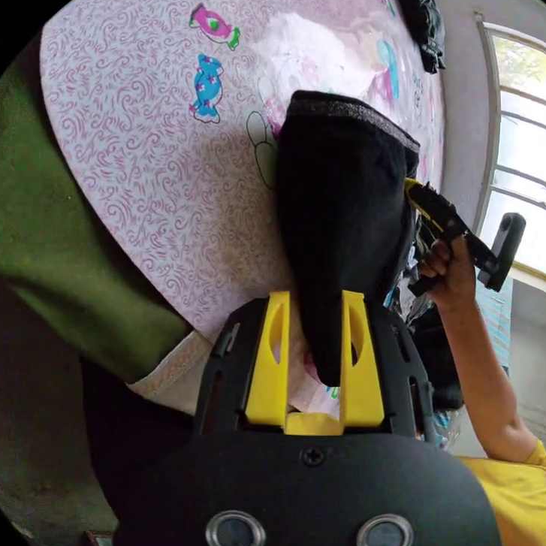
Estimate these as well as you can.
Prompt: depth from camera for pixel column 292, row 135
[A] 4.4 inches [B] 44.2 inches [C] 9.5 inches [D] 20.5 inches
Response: [A] 4.4 inches

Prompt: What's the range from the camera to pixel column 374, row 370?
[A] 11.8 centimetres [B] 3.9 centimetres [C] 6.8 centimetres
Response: [C] 6.8 centimetres

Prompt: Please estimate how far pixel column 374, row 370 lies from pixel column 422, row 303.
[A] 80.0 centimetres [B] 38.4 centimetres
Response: [A] 80.0 centimetres

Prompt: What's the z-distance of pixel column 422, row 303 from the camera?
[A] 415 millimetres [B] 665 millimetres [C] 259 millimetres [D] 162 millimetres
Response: [B] 665 millimetres

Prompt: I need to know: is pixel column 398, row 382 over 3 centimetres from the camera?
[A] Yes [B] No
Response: [A] Yes

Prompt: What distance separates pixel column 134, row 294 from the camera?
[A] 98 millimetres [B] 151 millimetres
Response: [A] 98 millimetres

